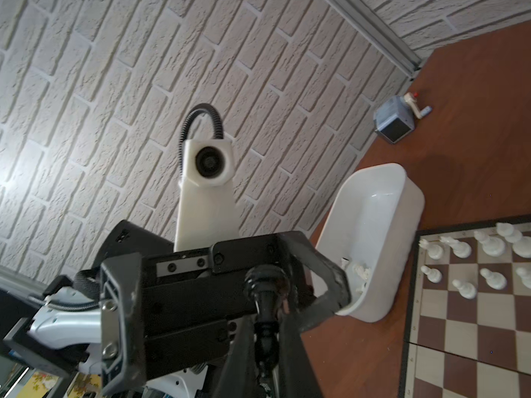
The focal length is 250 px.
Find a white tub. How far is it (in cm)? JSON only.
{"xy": [374, 215], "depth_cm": 50.2}
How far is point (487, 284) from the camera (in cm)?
27.0
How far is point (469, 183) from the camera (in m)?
0.362
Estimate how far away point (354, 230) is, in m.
0.516
